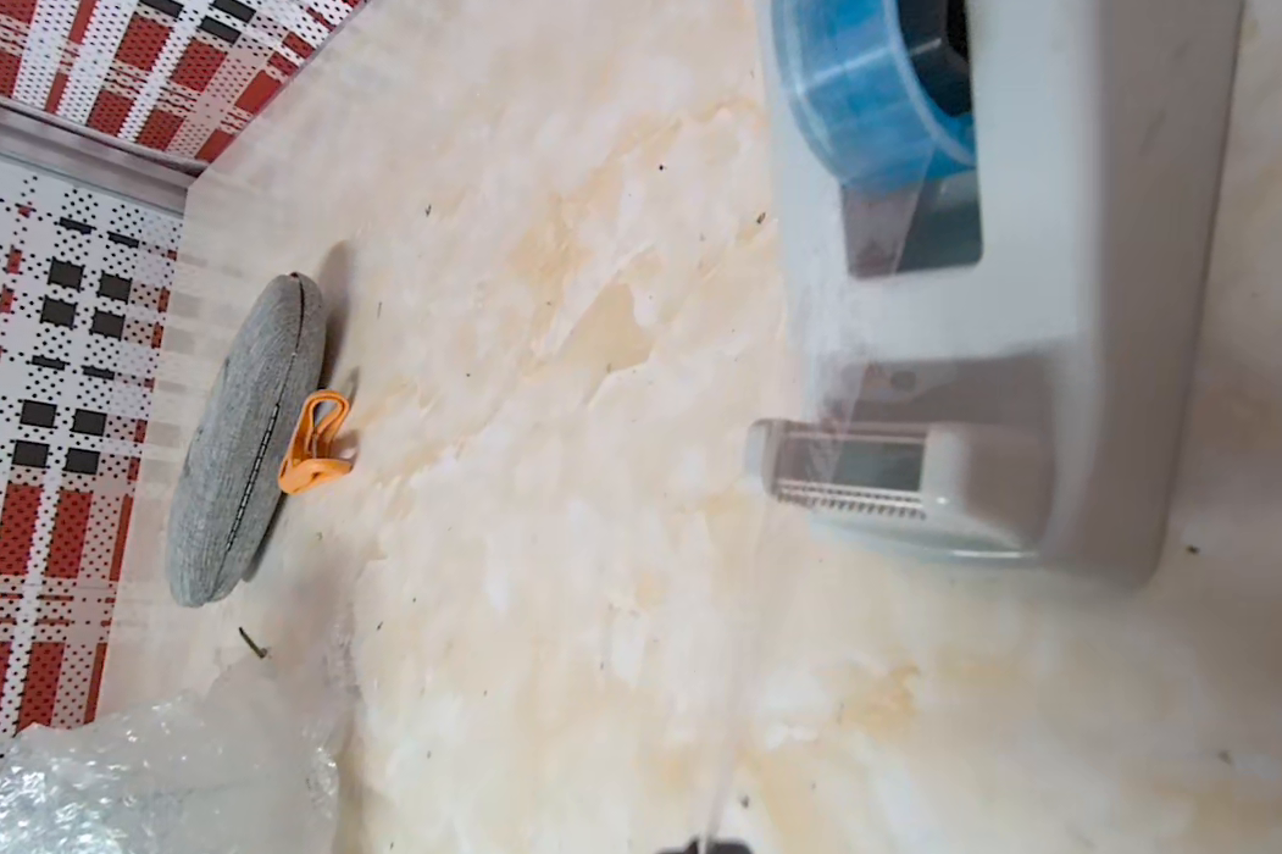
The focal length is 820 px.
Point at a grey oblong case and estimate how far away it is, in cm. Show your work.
Position in the image: (250, 445)
Edge pixels: (189, 605), (307, 276)
Size in pixels = √((307 - 189)² + (605 - 276)²) = 350 px
True size ≈ 15.8 cm
Depth = focal length · true size / size in pixels = 820 · 15.8 / 350 = 37.0 cm
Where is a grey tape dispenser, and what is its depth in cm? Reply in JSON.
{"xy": [1036, 179], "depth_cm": 10.6}
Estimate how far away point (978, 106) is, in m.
0.109
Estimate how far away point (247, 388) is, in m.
0.358
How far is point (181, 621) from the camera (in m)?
0.498
